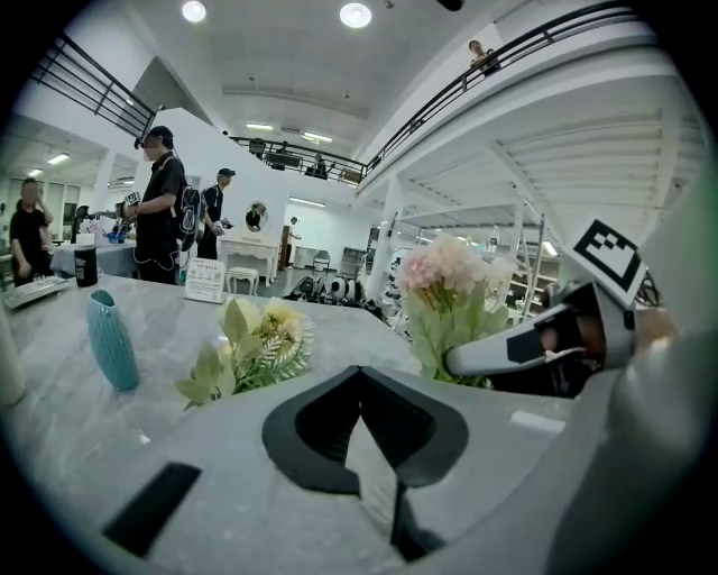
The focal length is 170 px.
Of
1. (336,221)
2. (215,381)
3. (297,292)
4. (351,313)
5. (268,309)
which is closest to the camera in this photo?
(215,381)

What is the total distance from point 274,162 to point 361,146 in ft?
11.847

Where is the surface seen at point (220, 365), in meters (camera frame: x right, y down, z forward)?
(-0.146, 0.087, 0.138)

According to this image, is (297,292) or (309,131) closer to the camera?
(297,292)

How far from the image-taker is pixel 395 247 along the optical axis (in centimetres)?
277.1

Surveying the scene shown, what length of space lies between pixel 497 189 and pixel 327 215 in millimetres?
4788

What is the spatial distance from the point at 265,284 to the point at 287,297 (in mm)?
976

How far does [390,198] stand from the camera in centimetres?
266.8

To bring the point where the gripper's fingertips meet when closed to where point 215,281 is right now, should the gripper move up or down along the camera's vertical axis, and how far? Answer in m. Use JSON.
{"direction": "up", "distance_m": 0.057}

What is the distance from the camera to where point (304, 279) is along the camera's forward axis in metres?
2.708

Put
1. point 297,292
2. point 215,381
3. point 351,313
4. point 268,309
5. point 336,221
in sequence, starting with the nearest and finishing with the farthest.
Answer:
point 215,381 < point 268,309 < point 351,313 < point 297,292 < point 336,221

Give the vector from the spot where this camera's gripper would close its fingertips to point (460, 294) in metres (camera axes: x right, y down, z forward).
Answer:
(0.085, -0.042, 0.033)

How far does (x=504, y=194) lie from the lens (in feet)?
7.871

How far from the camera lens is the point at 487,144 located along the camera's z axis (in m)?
1.304

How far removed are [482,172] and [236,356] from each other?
132.39 inches

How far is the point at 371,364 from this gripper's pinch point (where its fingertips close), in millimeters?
229

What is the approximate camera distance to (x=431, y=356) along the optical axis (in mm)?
140

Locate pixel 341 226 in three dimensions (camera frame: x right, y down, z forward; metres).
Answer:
(-0.626, -1.948, 5.679)

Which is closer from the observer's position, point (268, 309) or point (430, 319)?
point (430, 319)

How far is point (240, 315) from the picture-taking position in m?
0.138

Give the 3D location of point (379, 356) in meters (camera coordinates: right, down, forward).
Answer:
(0.043, 0.158, 0.344)

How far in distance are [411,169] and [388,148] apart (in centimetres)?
197.9

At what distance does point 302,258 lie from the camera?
5.462m

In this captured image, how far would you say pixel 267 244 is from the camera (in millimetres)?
2803

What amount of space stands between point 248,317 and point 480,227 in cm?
241.0

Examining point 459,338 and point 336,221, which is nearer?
point 459,338

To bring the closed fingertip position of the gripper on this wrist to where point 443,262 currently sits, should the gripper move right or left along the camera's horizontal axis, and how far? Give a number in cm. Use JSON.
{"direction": "right", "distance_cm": 6.7}
